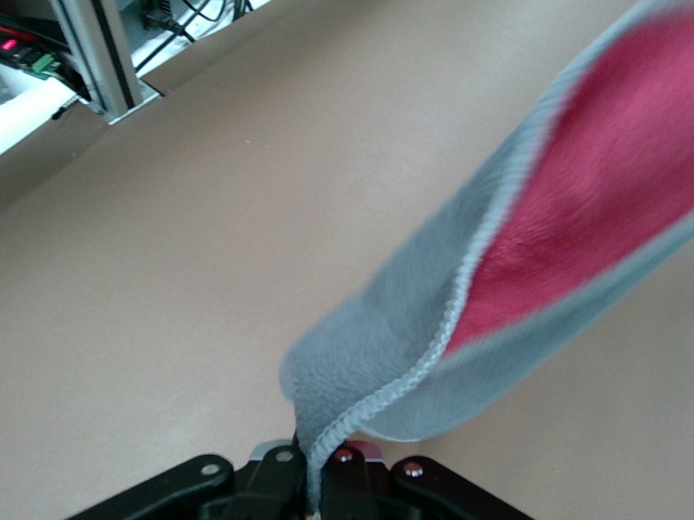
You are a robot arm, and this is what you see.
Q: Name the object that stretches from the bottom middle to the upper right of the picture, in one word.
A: Cloth
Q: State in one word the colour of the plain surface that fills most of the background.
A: Beige
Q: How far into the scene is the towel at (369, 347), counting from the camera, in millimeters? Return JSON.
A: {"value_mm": 182}
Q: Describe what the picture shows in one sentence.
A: A black gripper holds a pink and grey-blue cloth by its edge above a plain beige surface, with a metal post and some cables in the top left corner.
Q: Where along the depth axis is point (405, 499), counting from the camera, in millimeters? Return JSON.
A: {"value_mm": 104}
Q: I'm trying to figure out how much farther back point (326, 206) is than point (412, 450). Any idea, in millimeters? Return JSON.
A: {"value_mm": 103}
